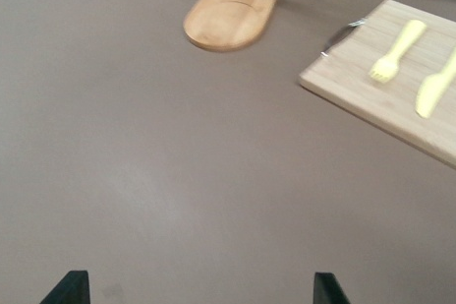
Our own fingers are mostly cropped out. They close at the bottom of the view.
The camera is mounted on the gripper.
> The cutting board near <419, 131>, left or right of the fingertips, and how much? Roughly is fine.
0.24 m to the right
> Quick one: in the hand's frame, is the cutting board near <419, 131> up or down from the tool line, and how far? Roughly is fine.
0.06 m up
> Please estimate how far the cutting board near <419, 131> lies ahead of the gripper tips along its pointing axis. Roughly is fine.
0.30 m
